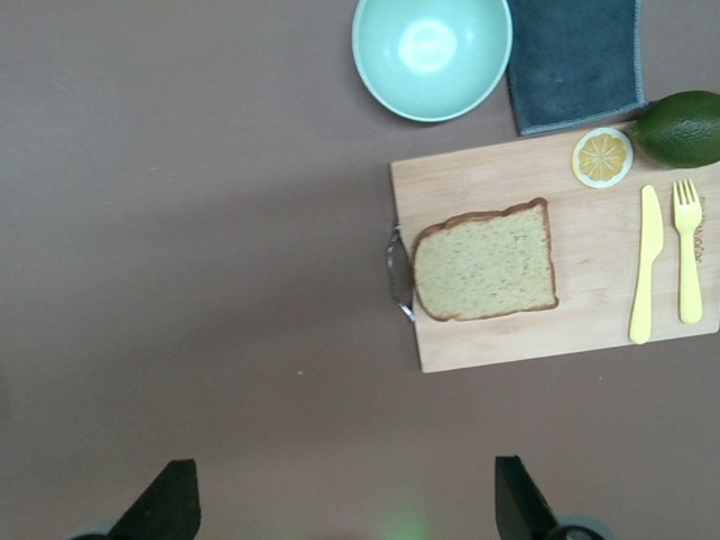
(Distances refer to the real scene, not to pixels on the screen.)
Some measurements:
### distance from the spot at pixel 647,175 to the spot at pixel 11,371?
73.6 centimetres

### In this image, which is closer: the spot at pixel 647,175 or the spot at pixel 645,485?
the spot at pixel 647,175

### Find the distance between the spot at pixel 168,180 and the camera.
52.5 centimetres

### distance camera the spot at pixel 11,371
60.5 centimetres

### Along the viewing direction, how far away is the spot at pixel 394,375?
57.6 centimetres

### Given 110 centimetres, is the spot at pixel 209,277 nearer the camera than that? Reply YES or NO.
YES

